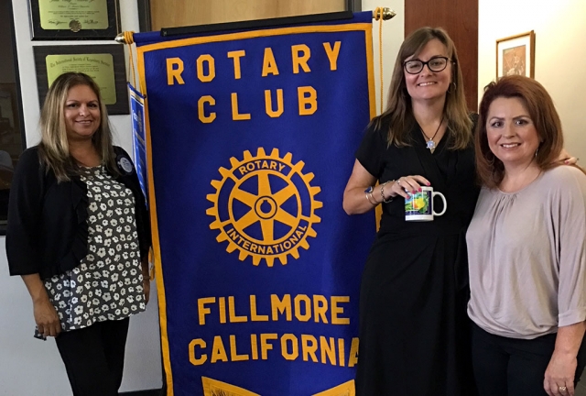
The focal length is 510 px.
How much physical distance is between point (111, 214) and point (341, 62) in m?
0.94

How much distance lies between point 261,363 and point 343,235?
58 cm

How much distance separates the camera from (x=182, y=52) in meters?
1.81

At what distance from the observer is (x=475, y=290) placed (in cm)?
136

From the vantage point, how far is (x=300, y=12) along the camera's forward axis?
2.23 metres

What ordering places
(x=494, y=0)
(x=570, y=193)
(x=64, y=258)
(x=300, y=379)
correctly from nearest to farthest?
(x=570, y=193)
(x=64, y=258)
(x=300, y=379)
(x=494, y=0)

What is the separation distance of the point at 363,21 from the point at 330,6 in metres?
0.48

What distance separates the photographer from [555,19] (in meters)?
3.55

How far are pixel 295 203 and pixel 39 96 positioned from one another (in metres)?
1.19

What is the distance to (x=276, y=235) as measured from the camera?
6.10ft

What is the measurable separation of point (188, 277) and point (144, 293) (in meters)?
0.17

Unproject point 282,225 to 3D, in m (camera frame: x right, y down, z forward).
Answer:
(-0.04, 0.10, 1.85)

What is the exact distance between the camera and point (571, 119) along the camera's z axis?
345 centimetres

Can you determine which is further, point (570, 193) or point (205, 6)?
point (205, 6)

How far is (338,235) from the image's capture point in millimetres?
1839

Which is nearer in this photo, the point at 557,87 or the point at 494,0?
the point at 557,87

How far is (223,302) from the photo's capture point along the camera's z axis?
74.9 inches

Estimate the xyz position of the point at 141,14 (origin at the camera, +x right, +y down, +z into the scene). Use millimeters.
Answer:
(-636, -770, 2133)

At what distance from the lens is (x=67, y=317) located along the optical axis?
162cm

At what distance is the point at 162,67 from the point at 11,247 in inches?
30.9

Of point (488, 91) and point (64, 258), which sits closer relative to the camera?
point (488, 91)

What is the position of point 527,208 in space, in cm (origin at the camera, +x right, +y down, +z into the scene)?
(57, 3, 124)

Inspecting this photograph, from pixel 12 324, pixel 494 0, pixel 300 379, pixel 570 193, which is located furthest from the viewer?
pixel 494 0
